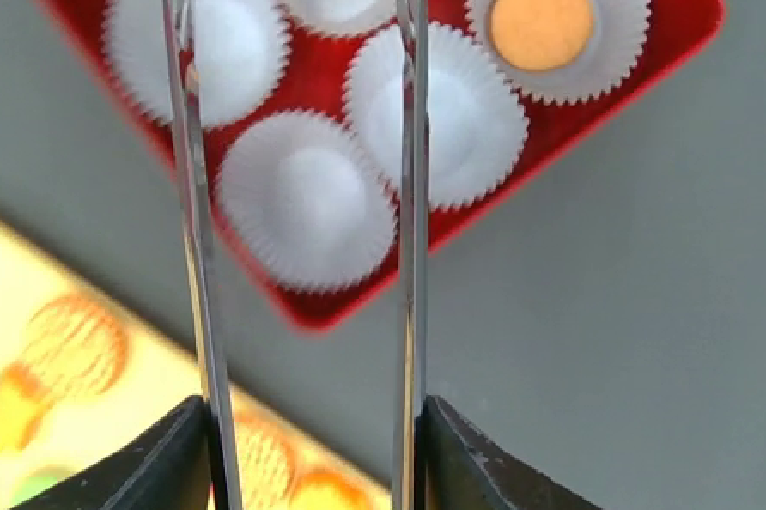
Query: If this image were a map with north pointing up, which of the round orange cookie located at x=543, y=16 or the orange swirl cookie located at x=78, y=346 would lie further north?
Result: the round orange cookie
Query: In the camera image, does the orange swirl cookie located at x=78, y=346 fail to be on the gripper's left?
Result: no
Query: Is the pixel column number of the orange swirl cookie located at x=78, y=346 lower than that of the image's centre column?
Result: yes
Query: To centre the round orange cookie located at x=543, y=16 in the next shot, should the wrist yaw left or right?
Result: right
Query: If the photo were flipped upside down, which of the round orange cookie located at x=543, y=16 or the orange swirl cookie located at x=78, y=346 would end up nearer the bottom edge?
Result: the round orange cookie
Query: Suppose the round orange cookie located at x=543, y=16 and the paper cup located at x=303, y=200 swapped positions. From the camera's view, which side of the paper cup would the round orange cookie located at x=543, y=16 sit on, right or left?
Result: left
